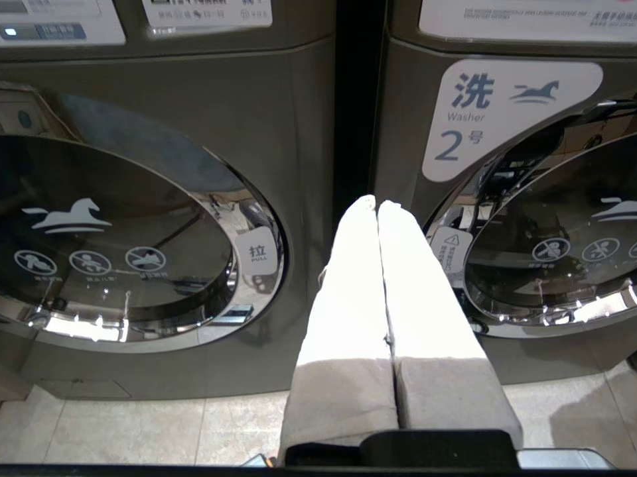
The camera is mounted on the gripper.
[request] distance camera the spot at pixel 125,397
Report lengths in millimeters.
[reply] approx. 1023 millimeters
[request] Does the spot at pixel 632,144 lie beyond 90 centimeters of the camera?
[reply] no
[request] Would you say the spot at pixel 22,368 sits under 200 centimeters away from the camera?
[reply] yes
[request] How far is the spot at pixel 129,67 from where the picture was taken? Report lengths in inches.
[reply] approx. 15.0 inches
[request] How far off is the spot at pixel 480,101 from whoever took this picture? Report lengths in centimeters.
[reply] approx. 41.7 centimeters
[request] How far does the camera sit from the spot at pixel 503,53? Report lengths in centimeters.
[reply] approx. 37.8 centimeters
